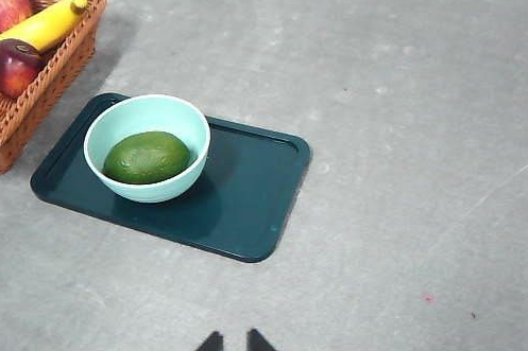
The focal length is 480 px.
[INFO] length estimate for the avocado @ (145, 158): 7.9 cm
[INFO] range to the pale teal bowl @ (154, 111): 48.3 cm
